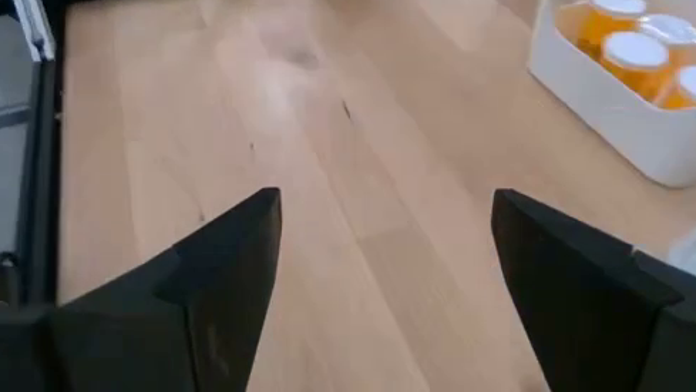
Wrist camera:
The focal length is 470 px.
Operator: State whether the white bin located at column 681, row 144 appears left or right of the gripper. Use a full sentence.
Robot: Relative to my fingers, the white bin located at column 681, row 144 is on my right.
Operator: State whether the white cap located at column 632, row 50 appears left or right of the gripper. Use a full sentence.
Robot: Relative to my fingers, the white cap located at column 632, row 50 is on my right.
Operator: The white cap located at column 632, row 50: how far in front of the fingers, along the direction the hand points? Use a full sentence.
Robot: Along the gripper's pointing direction, the white cap located at column 632, row 50 lies ahead of the fingertips by 26.2 centimetres.
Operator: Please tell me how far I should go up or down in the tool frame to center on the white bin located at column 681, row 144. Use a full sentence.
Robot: The TCP, moving up or down in the tool frame to center on the white bin located at column 681, row 144, needs to go 6.5 centimetres down.
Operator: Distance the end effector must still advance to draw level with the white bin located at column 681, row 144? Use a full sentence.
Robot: For the fingertips to be even with the white bin located at column 681, row 144, the arm must advance 20.4 centimetres.
